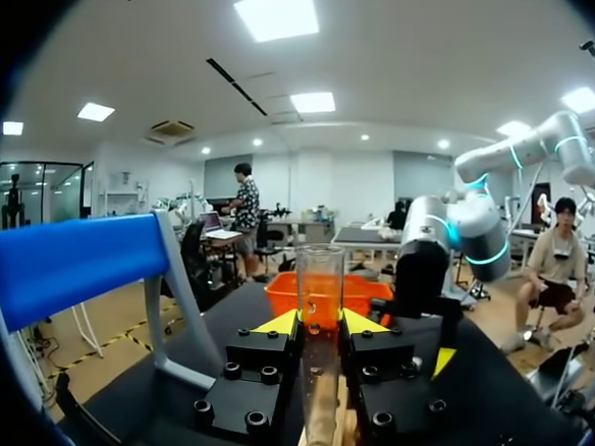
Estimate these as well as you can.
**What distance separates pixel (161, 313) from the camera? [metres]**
Close to 1.810 m.

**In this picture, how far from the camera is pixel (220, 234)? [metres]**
About 2.136 m.

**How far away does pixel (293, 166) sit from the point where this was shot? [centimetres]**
The depth is 548.3 cm.

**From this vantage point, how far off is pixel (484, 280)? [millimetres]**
Around 301 mm.

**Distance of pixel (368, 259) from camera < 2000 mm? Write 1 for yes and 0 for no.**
0

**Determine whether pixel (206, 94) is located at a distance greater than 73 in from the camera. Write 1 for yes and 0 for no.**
1

